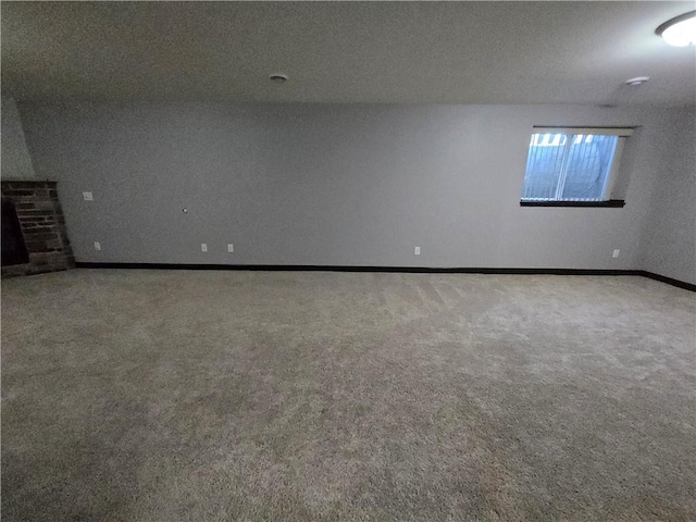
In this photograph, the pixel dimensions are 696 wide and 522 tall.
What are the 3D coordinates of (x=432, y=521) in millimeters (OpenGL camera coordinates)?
(327, -1009, -1138)

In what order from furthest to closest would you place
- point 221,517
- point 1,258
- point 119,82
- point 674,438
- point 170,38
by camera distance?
point 1,258
point 119,82
point 170,38
point 674,438
point 221,517

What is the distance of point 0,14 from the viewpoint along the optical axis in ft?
5.45

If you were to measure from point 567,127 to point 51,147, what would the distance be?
257 inches

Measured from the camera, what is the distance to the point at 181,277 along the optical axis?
3.84m

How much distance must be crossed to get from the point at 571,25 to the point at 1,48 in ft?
12.6

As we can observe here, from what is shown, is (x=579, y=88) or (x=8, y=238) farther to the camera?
(x=8, y=238)

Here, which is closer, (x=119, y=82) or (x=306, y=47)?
(x=306, y=47)

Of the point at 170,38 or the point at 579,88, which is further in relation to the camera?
the point at 579,88

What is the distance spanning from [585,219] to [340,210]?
10.8ft

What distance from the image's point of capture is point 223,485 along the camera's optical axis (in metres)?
1.26

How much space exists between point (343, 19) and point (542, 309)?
122 inches

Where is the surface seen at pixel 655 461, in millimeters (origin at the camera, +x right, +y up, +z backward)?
(1451, -947, -1387)

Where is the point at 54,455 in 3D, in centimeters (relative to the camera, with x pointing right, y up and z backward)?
(-139, -92, -139)

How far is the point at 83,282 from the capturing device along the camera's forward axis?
11.9 ft

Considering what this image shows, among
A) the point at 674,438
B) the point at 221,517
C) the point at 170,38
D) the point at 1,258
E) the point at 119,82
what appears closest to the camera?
the point at 221,517

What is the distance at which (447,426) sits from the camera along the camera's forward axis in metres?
1.58

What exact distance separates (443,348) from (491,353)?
1.16 ft

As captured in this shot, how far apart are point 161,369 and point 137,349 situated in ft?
1.30

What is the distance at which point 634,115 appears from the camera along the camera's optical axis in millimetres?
3613

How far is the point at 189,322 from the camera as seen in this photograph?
8.79ft

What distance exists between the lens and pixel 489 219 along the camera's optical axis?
3.96 meters

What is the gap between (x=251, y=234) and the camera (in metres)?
4.07
